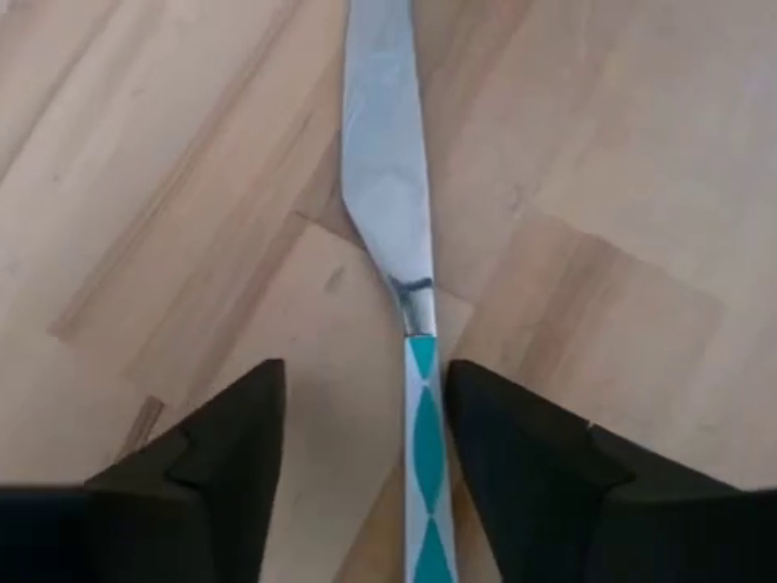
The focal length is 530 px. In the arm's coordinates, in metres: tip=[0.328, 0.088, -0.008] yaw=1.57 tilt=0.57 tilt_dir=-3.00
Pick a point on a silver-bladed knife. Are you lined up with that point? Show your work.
Silver-bladed knife: pixel (386, 162)
Spot straight below the gripper: (370, 387)
Gap right in the image ~ 0.004 m
Gap up in the image ~ 0.049 m
Image right, in the arm's axes = (cos(yaw), sin(yaw)) = (cos(1.57), sin(1.57)) = (0.001, 1.000)
Image up, in the arm's axes = (-sin(yaw), cos(yaw)) = (-1.000, 0.001)
Move = gap right * image right + gap up * image up = 0.004 * (0.001, 1.000) + 0.049 * (-1.000, 0.001) = (-0.049, 0.004) m
New position = tip + move = (0.328, 0.088) + (-0.049, 0.004) = (0.279, 0.092) m
Distance to move = sqrt((-0.049)**2 + 0.004**2) = 0.049 m
Lined up (within 0.02 m)? 0.049 >= 0.02, so no
